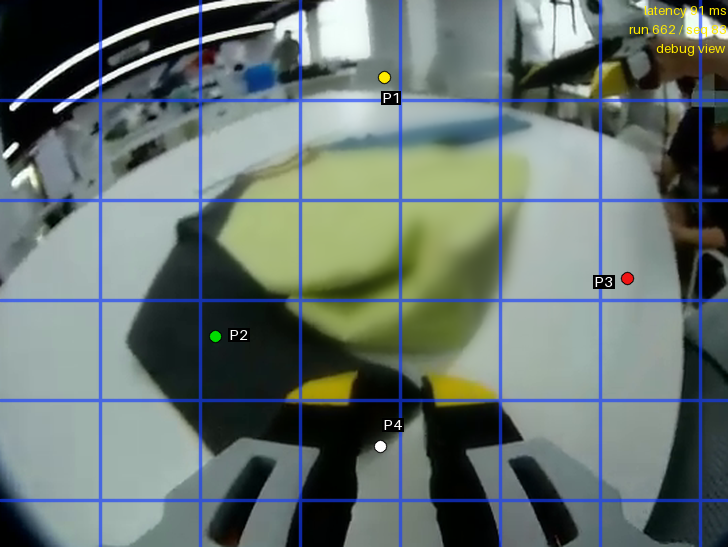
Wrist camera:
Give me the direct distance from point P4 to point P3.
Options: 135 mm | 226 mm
226 mm
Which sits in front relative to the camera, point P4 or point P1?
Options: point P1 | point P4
point P4
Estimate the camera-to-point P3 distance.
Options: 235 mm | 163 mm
163 mm
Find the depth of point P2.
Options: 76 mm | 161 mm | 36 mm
161 mm
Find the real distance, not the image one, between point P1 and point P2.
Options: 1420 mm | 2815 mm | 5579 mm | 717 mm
2815 mm
